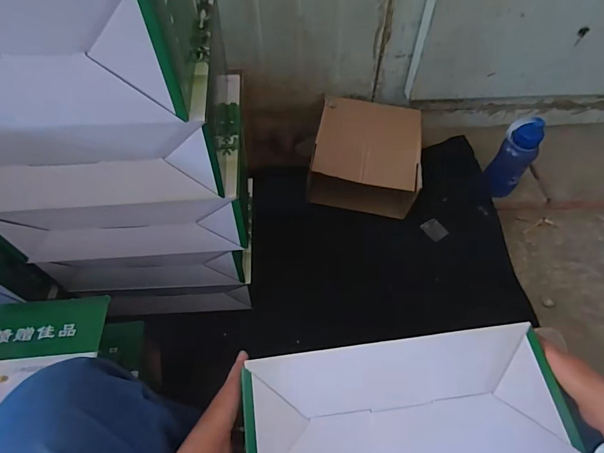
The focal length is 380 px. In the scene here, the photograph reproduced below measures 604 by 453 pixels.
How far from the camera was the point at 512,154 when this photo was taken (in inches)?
34.69

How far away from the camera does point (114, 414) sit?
34.5 centimetres

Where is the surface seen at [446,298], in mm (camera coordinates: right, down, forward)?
(333, 166, 865)

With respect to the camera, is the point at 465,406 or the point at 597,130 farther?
the point at 597,130

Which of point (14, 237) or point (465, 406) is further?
point (14, 237)

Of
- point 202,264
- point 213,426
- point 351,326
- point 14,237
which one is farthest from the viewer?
point 351,326

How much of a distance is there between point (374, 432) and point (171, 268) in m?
0.437

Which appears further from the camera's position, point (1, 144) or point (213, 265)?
point (213, 265)

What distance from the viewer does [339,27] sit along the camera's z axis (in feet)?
2.819

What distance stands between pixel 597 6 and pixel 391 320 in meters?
0.796

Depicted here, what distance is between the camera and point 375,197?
3.116 ft

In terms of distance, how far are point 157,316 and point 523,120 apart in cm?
90.0

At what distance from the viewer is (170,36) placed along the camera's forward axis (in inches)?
12.60

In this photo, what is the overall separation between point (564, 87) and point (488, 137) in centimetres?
21.3

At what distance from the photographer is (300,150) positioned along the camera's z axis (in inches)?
43.15

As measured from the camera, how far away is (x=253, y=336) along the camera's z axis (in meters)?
0.806

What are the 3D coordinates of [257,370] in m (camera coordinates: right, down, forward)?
(-0.052, 0.169, 0.441)

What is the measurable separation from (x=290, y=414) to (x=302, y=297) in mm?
398

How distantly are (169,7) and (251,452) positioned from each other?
0.441 m

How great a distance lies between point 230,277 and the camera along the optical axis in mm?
718

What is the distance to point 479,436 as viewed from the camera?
15.78 inches

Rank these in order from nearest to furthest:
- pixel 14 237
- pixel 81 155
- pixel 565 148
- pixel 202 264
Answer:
pixel 81 155, pixel 14 237, pixel 202 264, pixel 565 148

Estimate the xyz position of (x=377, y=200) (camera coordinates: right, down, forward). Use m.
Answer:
(0.192, -0.065, 0.952)
